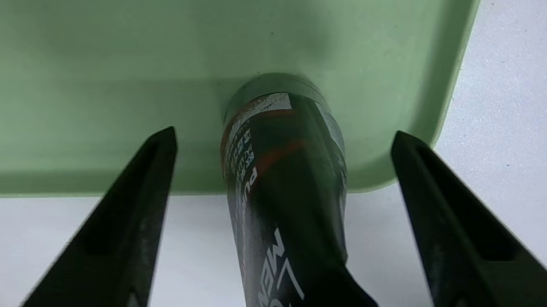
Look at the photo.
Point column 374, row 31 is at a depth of 15.6 cm.
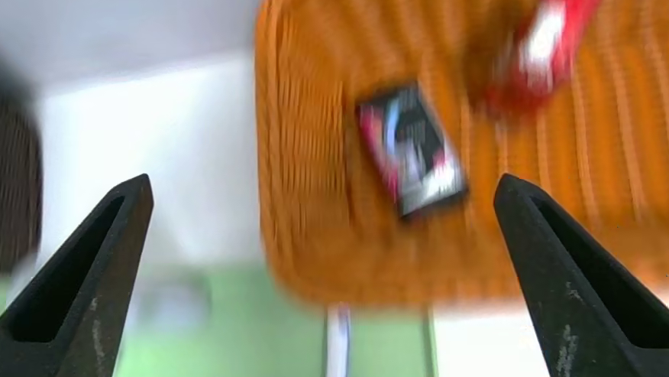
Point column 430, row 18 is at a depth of 34.0 cm.
